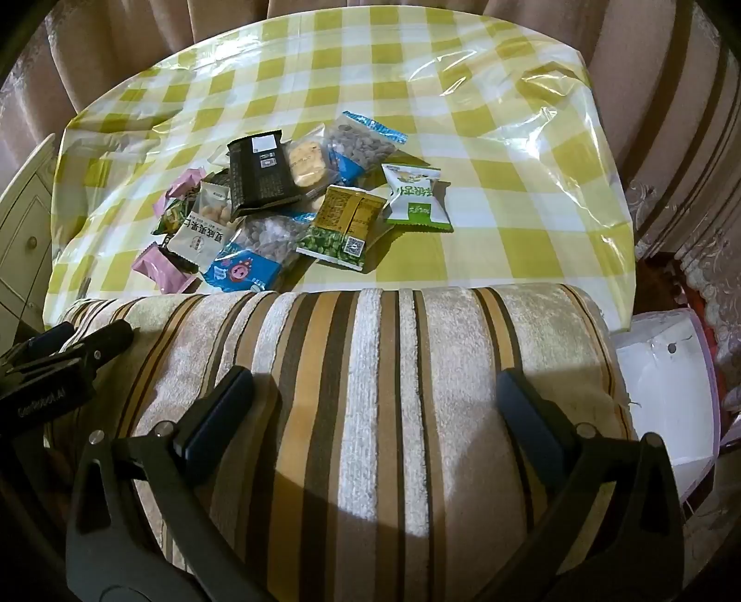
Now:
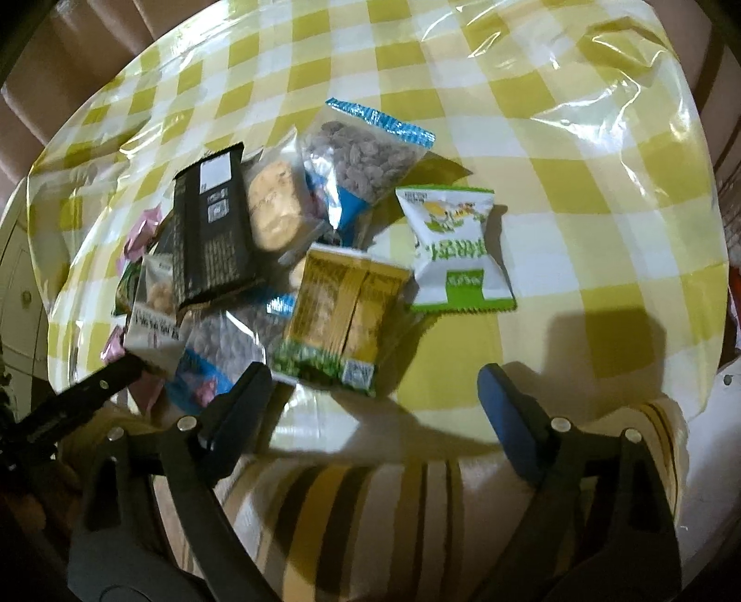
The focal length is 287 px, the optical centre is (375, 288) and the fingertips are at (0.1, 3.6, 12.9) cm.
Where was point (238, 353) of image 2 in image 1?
[273, 241]
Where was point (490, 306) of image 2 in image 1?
[435, 226]
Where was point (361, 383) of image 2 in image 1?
[355, 252]
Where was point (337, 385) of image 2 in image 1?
[339, 255]
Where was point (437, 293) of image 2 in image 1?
[402, 215]
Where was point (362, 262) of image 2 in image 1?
[360, 193]
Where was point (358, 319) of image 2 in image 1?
[357, 216]
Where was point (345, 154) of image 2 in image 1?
[353, 142]
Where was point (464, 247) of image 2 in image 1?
[419, 190]
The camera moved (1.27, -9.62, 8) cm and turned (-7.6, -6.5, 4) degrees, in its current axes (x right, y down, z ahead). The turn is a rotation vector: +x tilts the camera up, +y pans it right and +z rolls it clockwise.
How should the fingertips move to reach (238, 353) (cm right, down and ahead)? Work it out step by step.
Match in image 1: (273, 241)
Lens distortion: too large to triangulate
Depth by eye: about 13.7 cm
Right of the camera: about -7.3 cm
Down from the camera: about 3.5 cm
Offset = (right, down, depth) - fingertips = (-7.3, 3.5, 13.7) - (0.1, 3.6, 12.9) = (-7.4, -0.1, 0.8) cm
If I closed now, would that point be between the fingertips? no
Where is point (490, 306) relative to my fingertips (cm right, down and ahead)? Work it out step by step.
Match in image 1: (435, 226)
Lens distortion: small
With the camera's turn undone = (435, 226) rotated by (7.6, 6.5, -4) degrees = (467, 176)
Disparity in y = 176 - 306 = -130 px
Pixels from centre = 176 - 288 = -112 px
Depth = (focal length * move down - pixels from centre * move ahead) / disparity = (287 * (-9.62) - (-112) * 8) / (-130) = (-2760.94 - (-896)) / (-130) = -1864.94 / (-130) = 14.3 cm
Right of the camera: about 6.1 cm
Down from the camera: about 1.0 cm
Offset = (right, down, depth) - fingertips = (6.1, 1.0, 14.3) - (0.1, 3.6, 12.9) = (6.0, -2.6, 1.4) cm
If I closed now, would that point be between the fingertips? no
